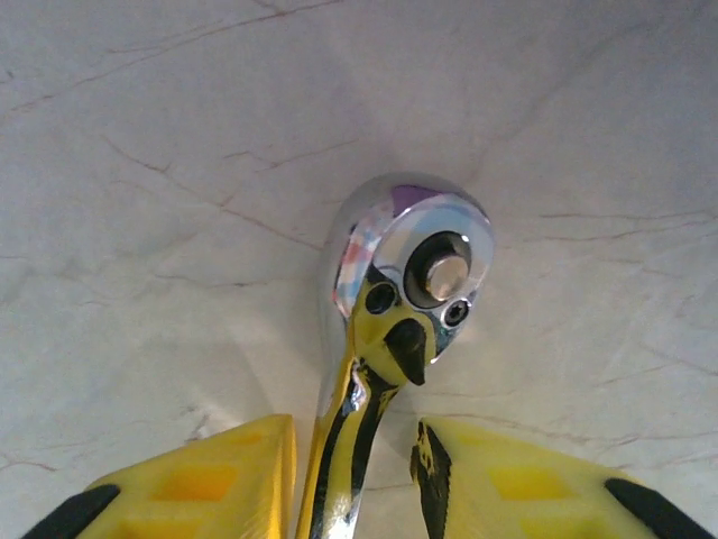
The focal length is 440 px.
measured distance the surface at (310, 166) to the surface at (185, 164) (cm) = 2.6
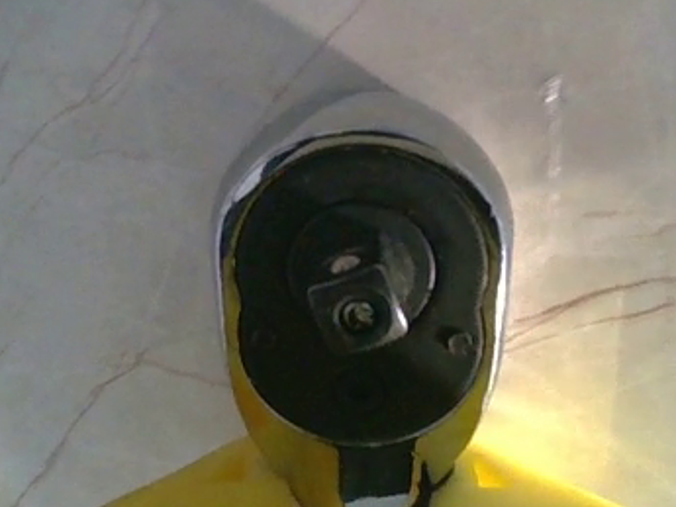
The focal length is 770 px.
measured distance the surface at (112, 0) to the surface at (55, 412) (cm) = 5.5
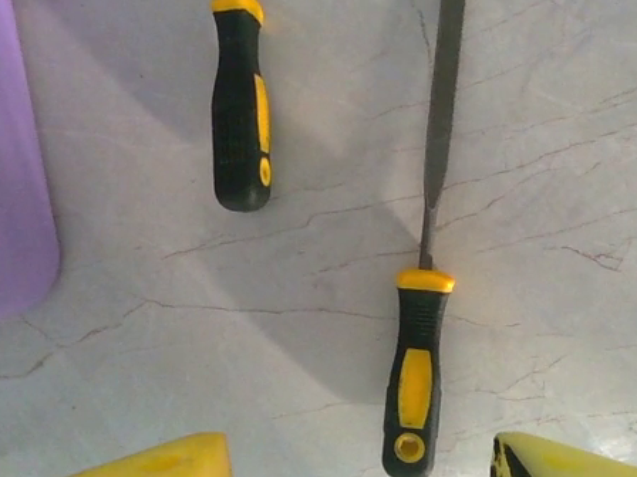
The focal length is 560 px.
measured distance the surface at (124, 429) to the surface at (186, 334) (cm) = 4.0
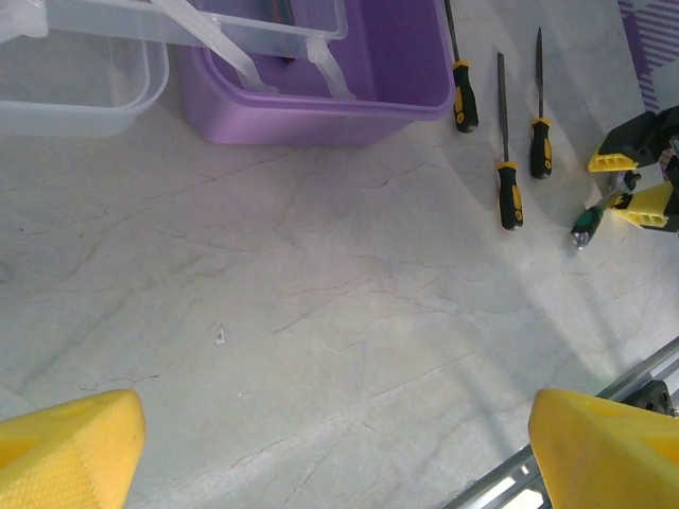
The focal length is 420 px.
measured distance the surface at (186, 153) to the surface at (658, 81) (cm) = 66.5
